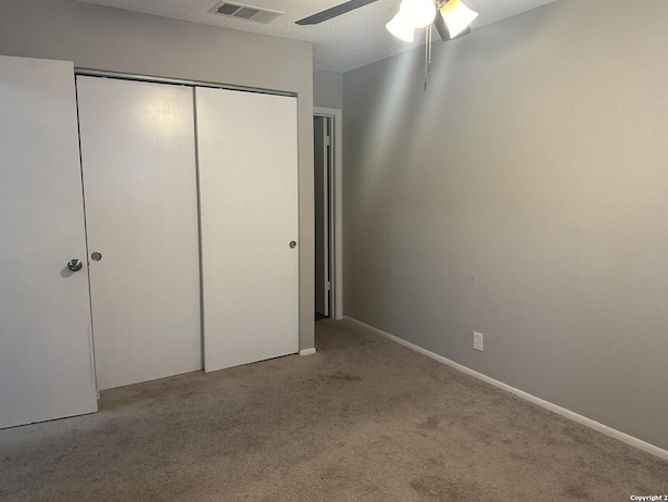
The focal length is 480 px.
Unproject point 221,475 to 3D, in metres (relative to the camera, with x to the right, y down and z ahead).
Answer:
(-0.52, 1.04, 2.25)

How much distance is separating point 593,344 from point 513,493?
0.99 meters

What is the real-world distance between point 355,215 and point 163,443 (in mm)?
2579

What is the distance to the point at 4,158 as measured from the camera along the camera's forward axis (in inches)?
99.1

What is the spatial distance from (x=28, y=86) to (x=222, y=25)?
1.21 meters

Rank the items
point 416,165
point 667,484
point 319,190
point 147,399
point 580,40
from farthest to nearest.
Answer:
1. point 319,190
2. point 416,165
3. point 147,399
4. point 580,40
5. point 667,484

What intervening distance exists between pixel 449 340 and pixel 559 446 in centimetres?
117

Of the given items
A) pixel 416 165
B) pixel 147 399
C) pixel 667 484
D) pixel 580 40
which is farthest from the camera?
pixel 416 165

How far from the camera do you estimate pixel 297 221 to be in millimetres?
3642

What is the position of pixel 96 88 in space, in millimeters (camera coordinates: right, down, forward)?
(-1411, -964, 2864)

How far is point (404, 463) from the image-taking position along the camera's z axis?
2.33m

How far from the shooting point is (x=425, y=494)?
2102 millimetres

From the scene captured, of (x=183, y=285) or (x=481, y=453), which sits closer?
(x=481, y=453)

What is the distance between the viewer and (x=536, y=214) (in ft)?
9.39

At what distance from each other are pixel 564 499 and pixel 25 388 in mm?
2775

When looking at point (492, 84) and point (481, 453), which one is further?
point (492, 84)

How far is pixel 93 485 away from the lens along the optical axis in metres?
2.18

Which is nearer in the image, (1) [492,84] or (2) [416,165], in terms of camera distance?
(1) [492,84]

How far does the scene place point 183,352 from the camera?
3.38 metres

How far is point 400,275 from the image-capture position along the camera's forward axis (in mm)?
3967

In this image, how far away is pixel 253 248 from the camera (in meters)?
3.50

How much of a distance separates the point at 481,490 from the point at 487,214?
1.70 metres

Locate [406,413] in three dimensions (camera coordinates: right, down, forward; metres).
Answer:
(0.43, 0.95, 2.83)
